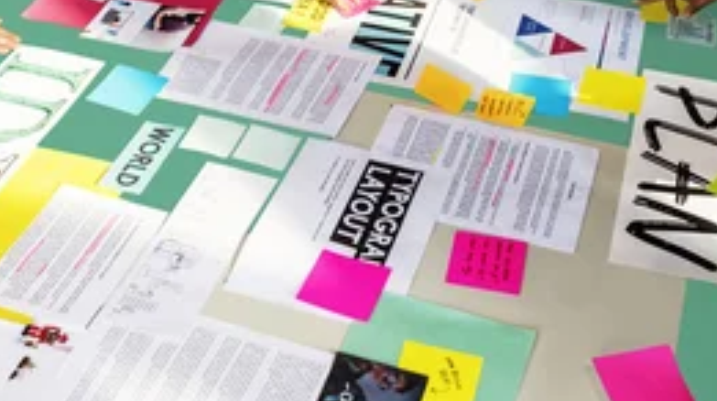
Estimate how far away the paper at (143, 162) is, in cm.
142.5
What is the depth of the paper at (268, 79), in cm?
156.1
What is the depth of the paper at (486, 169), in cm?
142.1
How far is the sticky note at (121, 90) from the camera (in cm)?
152.8
